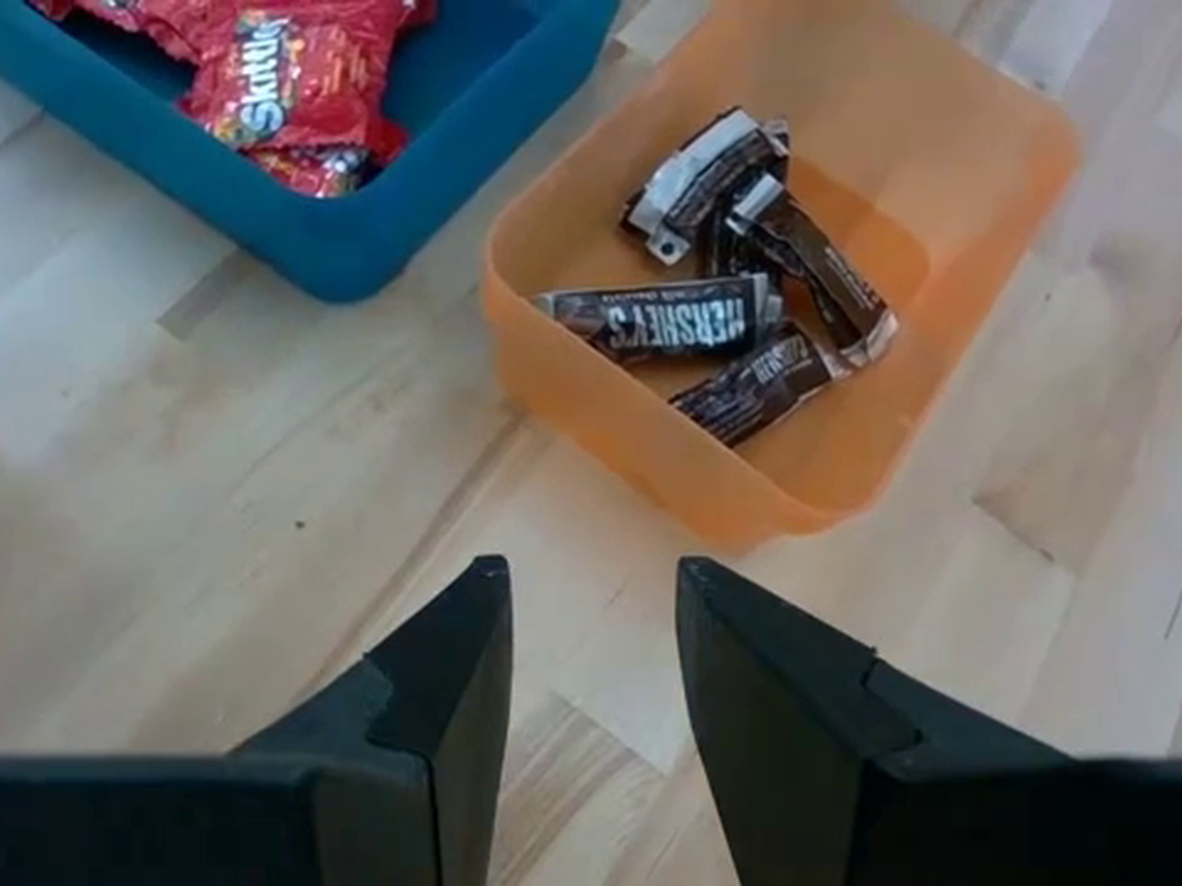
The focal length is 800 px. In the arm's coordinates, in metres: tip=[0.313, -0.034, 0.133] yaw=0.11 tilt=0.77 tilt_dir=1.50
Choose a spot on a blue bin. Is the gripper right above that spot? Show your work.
Blue bin: pixel (493, 109)
Where the gripper would land: (480, 701)
Gap right in the image ≈ -0.005 m
Gap up in the image ≈ 0.181 m
Image right, in the arm's axes = (cos(yaw), sin(yaw)) = (cos(0.11), sin(0.11)) = (0.994, 0.110)
Image up, in the arm's axes = (-sin(yaw), cos(yaw)) = (-0.110, 0.994)
Move = gap right × image right + gap up × image up = -0.005 × (0.994, 0.110) + 0.181 × (-0.110, 0.994) = (-0.025, 0.179) m
New position = tip + move = (0.313, -0.034) + (-0.025, 0.179) = (0.288, 0.145) m
Length of the move = √((-0.025)² + 0.179²) = 0.181 m
Lined up (within 0.02 m)? 0.181 ≥ 0.02, so no
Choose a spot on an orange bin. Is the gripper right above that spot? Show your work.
Orange bin: pixel (936, 161)
Where the gripper would land: (480, 701)
Gap right in the image ≈ 0.167 m
Gap up in the image ≈ 0.195 m
Image right, in the arm's axes = (cos(yaw), sin(yaw)) = (cos(0.11), sin(0.11)) = (0.994, 0.110)
Image up, in the arm's axes = (-sin(yaw), cos(yaw)) = (-0.110, 0.994)
Move = gap right × image right + gap up × image up = 0.167 × (0.994, 0.110) + 0.195 × (-0.110, 0.994) = (0.145, 0.212) m
New position = tip + move = (0.313, -0.034) + (0.145, 0.212) = (0.458, 0.178) m
Length of the move = √(0.145² + 0.212²) = 0.257 m
Lined up (within 0.02 m)? 0.257 ≥ 0.02, so no
